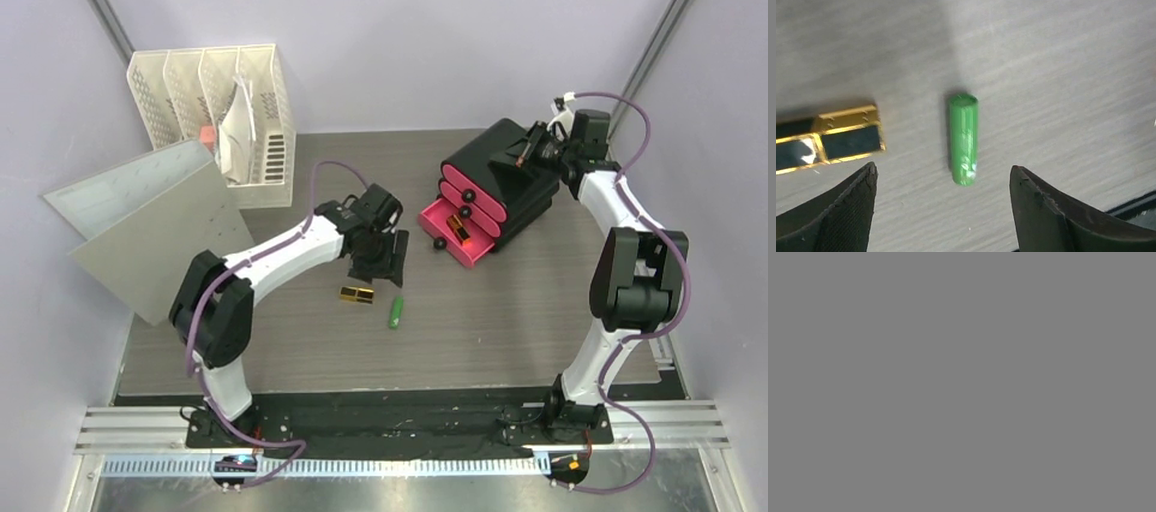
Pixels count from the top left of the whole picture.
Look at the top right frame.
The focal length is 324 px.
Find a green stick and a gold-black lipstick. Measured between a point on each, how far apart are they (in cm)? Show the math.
Green stick: at (963, 137), depth ≈ 21.6 cm
Gold-black lipstick: at (816, 139), depth ≈ 18.3 cm
Offset in the image plane ≈ 8.5 cm
Depth offset = 21.6 - 18.3 = 3.3 cm
Distance = √(offset in the image plane² + depth offset²) = √(8.5² + 3.3²) = 9.1 cm
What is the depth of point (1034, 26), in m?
0.21
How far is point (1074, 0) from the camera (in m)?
0.21
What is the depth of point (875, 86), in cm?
20.1
